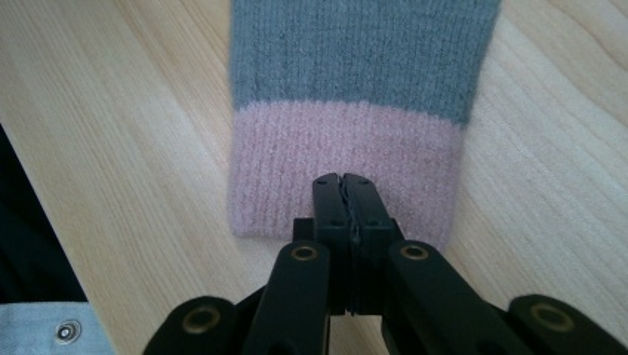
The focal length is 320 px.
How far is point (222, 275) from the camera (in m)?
0.132
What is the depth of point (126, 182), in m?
0.145
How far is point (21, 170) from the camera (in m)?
0.166
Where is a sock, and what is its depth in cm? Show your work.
Location: (354, 70)
Edge pixels: (236, 112), (465, 124)
Span in the image = √((465 − 236)² + (124 − 112)²) = 229 px
Actual span ≈ 9.0 cm
Distance = focal length × actual span / span in the image = 320 × 9.0 / 229 = 12.6 cm
